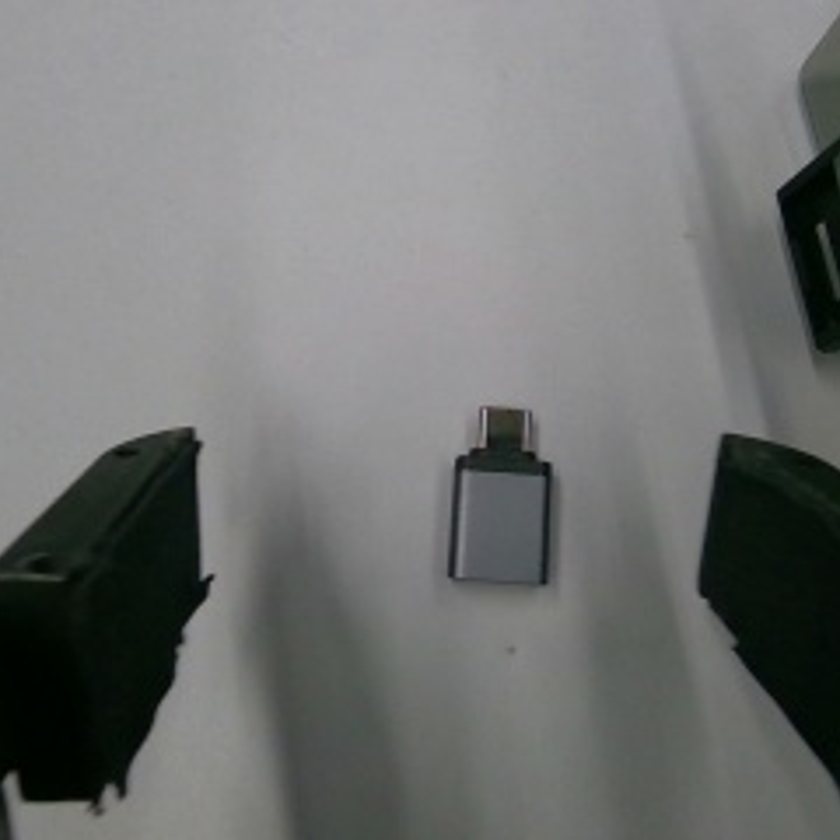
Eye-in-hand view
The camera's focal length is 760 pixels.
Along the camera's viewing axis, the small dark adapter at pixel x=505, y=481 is 11 cm out.
